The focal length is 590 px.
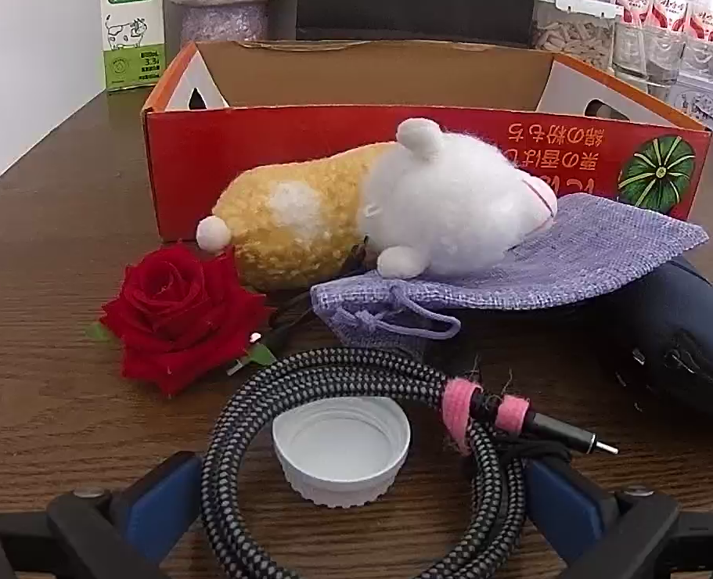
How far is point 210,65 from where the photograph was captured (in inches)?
16.81

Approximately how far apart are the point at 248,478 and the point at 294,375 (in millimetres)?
40

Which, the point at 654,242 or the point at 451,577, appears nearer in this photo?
the point at 451,577

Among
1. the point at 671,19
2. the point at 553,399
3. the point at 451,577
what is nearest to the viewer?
the point at 451,577

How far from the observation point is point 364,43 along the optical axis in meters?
0.43

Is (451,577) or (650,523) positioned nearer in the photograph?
(650,523)

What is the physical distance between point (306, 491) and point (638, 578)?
0.377ft

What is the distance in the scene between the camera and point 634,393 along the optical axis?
21.4cm

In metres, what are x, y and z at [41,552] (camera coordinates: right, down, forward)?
(-0.053, 0.043, 0.081)

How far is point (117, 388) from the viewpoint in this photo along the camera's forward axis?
0.21 meters

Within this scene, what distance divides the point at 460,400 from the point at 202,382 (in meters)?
0.10

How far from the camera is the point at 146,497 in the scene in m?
0.11

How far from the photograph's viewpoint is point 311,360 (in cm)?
17.1

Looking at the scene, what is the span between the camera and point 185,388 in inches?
8.22

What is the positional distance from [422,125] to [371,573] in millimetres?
138

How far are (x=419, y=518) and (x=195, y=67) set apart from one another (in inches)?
13.95

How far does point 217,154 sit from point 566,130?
0.611 ft

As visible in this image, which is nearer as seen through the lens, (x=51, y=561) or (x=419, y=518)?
(x=51, y=561)

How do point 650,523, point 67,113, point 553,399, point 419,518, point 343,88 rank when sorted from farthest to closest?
point 67,113 → point 343,88 → point 553,399 → point 419,518 → point 650,523

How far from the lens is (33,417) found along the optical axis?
0.629 ft

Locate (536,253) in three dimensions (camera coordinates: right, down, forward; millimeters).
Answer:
(66, -13, 208)

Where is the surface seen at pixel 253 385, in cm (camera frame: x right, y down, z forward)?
(-2.9, 2.7, 16.4)

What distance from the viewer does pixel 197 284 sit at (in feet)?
0.66
